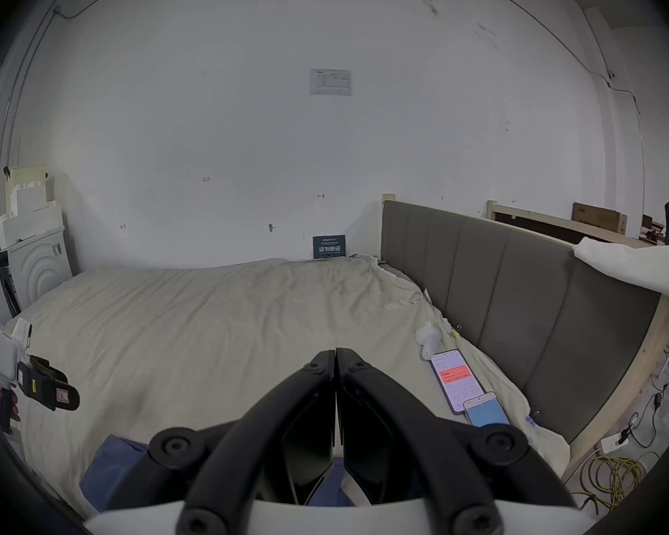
(1) How far off is the surface at [357, 289] from whoever took this picture?
Solution: 80.0 centimeters.
(2) whether the surface at [347, 226] is farther from the viewer than the surface at [348, 365]
Solution: Yes.
(3) Could you estimate how far the surface at [497, 117] is from the camera?
Solution: 108.6 centimeters.
